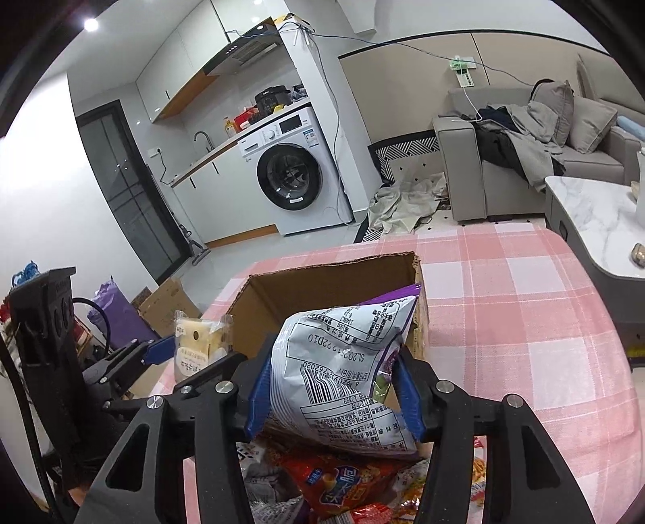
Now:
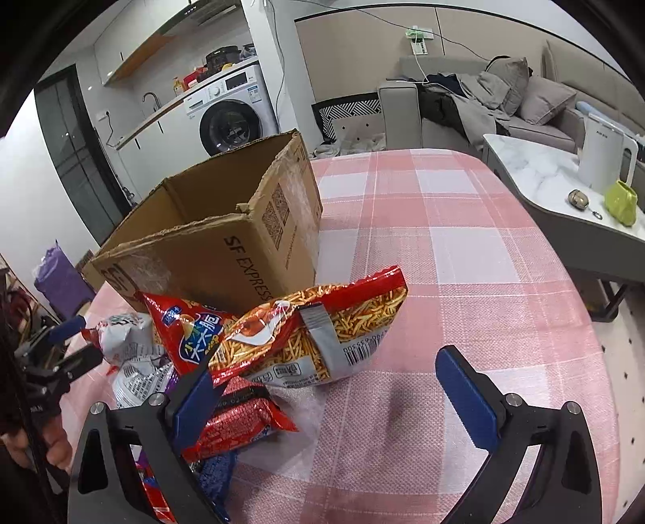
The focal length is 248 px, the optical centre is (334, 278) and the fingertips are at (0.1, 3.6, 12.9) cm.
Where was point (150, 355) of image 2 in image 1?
[267, 478]
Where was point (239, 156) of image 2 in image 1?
[350, 270]
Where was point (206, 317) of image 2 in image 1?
[344, 471]
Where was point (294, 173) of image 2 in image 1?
[421, 304]
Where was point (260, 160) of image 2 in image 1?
[374, 276]
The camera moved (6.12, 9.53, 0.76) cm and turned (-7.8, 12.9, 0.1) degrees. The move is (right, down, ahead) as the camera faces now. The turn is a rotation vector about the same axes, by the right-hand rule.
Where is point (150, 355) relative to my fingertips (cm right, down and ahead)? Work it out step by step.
Same point in image 1: (267, 478)
Lens distortion: too large to triangulate
Depth by eye ≈ 16.6 cm
Right of the camera ≈ -16.3 cm
Down from the camera ≈ 6.8 cm
From the fingertips = (right, down, depth) − fingertips = (-16.3, 6.8, 16.6) − (0.1, 3.6, 12.9) = (-16.4, 3.2, 3.7) cm
If I closed now, would that point be between the fingertips? no
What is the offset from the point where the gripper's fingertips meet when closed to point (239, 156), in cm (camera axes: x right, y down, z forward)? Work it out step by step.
Same point in image 1: (350, 270)
Lens distortion: too large to triangulate
Depth by eye ≈ 24.2 cm
Right of the camera ≈ -10.8 cm
Down from the camera ≈ -13.8 cm
From the fingertips = (right, down, depth) − fingertips = (-10.8, -13.8, 24.2) − (0.1, 3.6, 12.9) = (-10.9, -17.4, 11.3) cm
If I closed now, would that point be between the fingertips? no
